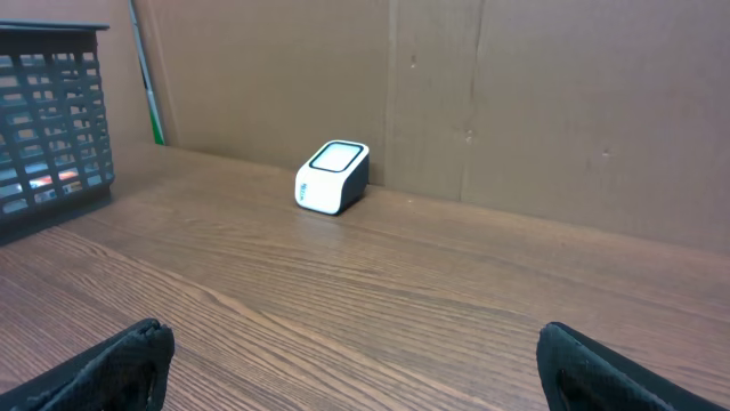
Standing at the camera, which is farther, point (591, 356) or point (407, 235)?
point (407, 235)

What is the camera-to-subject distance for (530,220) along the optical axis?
1.911ft

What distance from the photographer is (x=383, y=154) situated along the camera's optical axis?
0.692 meters

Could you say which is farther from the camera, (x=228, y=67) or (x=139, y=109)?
(x=139, y=109)

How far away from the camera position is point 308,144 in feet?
2.546

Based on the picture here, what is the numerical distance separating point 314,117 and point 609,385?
71.9 centimetres

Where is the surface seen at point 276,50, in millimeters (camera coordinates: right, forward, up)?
(-170, 735, 305)

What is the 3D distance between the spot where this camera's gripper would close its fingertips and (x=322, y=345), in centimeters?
27.1

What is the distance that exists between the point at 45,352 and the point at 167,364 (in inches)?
14.05

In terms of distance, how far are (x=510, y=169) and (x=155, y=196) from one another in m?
0.616

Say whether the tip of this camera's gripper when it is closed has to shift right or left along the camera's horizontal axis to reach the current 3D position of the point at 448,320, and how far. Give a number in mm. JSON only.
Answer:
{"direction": "right", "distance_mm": 89}

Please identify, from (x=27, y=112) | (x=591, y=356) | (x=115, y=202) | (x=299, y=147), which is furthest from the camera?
(x=299, y=147)

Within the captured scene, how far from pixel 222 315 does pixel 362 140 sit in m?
0.425

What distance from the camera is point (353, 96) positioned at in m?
0.682

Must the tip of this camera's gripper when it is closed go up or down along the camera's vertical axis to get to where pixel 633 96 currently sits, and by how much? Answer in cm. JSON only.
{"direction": "up", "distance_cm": 17.6}

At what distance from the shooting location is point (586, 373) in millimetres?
77

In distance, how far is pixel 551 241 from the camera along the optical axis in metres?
0.522

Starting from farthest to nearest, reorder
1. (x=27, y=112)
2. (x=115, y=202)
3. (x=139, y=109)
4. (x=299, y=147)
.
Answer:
(x=139, y=109) → (x=299, y=147) → (x=115, y=202) → (x=27, y=112)

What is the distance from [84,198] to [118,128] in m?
0.504

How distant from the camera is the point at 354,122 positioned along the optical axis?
0.700m

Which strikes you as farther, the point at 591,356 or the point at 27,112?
the point at 27,112

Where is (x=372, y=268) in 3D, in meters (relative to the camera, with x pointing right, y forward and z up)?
(0.013, 0.461, -0.080)

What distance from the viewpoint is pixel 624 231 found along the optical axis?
542 millimetres

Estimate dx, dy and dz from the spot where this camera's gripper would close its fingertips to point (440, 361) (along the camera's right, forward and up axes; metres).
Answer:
(0.070, 0.232, -0.105)

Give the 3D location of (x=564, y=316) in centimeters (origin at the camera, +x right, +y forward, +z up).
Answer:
(20.9, 38.0, -11.7)

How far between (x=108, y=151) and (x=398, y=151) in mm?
491

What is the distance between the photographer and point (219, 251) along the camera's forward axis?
49.4cm
